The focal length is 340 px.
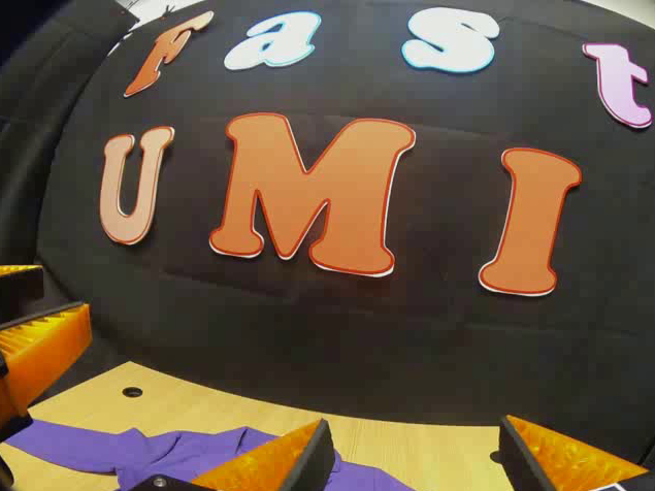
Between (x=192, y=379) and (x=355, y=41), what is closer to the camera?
(x=355, y=41)

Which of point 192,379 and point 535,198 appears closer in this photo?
point 535,198

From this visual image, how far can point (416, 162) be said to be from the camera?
1.713 feet

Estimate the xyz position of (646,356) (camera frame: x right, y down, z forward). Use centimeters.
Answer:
(69.6, 26.7, 44.1)

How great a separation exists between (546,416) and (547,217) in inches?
20.85

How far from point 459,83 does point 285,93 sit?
1.034 ft

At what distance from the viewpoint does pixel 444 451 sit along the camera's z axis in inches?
19.80

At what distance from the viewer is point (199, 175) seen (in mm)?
623

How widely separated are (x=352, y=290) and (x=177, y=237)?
1.276 feet

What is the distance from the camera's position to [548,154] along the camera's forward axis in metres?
0.468

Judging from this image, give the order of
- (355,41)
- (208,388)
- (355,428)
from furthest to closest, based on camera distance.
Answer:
(208,388) → (355,428) → (355,41)

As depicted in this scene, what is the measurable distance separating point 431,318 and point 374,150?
0.351 m

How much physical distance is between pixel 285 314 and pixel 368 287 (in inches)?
6.94

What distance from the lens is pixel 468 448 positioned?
0.506 m

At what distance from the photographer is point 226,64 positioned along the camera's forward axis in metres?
0.597

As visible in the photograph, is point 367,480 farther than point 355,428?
No

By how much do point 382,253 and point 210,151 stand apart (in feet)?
1.329

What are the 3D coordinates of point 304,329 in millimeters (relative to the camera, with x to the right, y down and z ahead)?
(-48, 181, 625)

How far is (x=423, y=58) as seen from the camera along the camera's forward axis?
50.9 centimetres

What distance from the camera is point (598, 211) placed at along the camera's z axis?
456 mm

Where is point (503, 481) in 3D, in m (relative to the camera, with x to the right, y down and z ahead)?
(0.280, 0.469, 0.378)

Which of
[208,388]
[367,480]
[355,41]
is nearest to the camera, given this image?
[367,480]

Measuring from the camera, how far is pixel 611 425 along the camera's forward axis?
46.2cm
